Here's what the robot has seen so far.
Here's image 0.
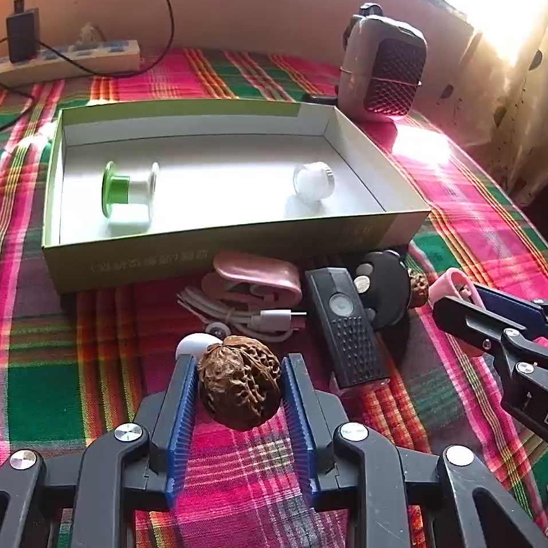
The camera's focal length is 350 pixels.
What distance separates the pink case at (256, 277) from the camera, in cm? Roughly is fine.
That's 17 cm.
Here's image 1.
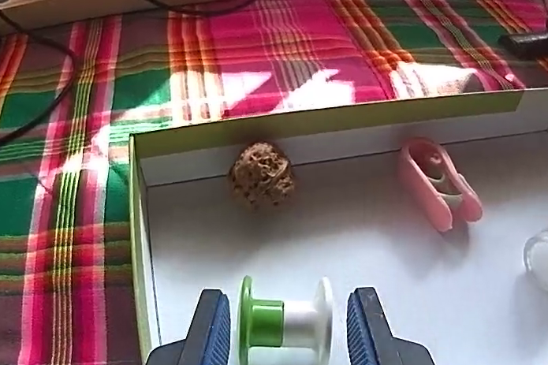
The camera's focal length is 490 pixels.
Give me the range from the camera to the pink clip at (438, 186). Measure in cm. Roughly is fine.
It's 22 cm away.
